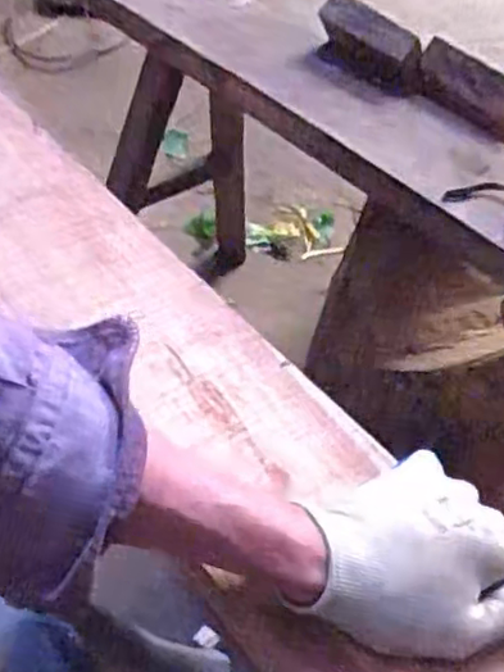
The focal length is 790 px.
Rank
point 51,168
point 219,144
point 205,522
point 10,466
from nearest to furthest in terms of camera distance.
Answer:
point 10,466 → point 205,522 → point 51,168 → point 219,144

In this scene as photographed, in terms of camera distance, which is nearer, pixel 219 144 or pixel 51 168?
pixel 51 168

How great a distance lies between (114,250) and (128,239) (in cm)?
1.7

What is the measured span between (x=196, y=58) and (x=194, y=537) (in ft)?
2.28

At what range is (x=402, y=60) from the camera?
89.2cm

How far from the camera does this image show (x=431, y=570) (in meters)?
0.38

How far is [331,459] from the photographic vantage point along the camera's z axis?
0.48m

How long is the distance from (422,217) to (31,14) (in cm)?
131.1

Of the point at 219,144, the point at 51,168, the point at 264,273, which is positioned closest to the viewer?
the point at 51,168

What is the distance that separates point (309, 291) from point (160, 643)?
2.895ft

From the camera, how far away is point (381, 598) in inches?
14.56

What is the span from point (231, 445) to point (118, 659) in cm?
18.6

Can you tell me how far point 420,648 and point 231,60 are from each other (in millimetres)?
725

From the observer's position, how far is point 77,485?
0.32 meters

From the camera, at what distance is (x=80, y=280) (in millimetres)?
580

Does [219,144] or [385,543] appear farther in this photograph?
[219,144]

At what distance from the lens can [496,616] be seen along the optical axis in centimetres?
39.0

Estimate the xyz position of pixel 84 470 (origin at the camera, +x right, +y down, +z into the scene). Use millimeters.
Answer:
(-69, 56, 327)

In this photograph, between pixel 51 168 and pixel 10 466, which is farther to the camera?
pixel 51 168

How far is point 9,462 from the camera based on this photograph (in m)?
0.32

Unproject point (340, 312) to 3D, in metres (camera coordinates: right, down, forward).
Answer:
(0.104, -0.025, 0.928)

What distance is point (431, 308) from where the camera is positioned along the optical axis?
0.89m

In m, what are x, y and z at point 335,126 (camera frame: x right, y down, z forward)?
(0.085, -0.207, 0.826)
